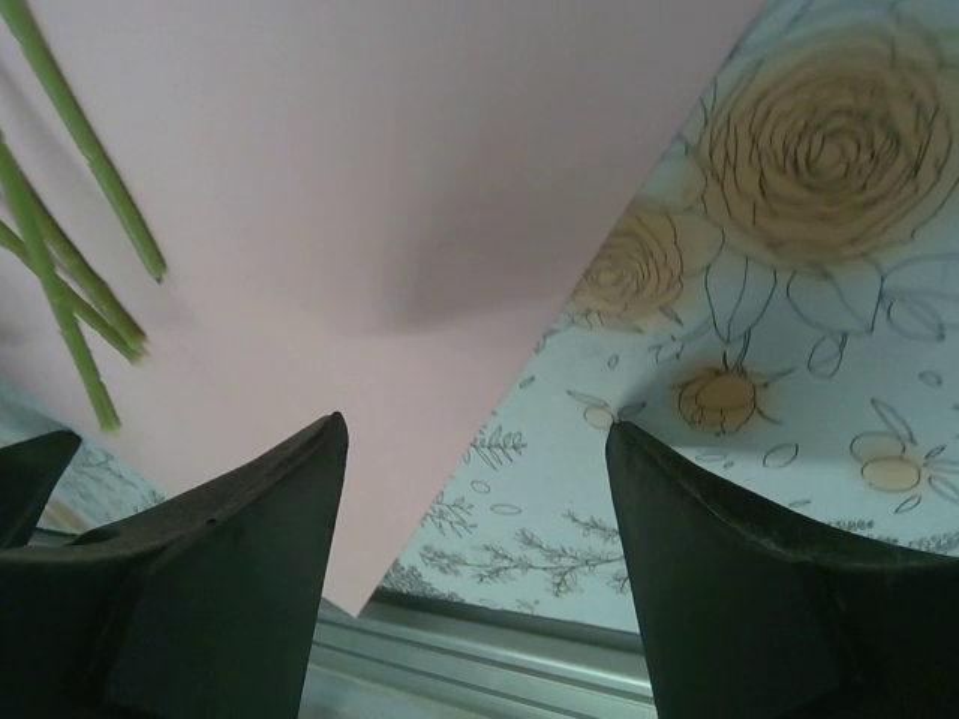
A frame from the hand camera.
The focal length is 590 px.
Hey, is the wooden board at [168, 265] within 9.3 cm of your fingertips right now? no wooden board visible
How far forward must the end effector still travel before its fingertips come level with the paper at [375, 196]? 3.6 cm
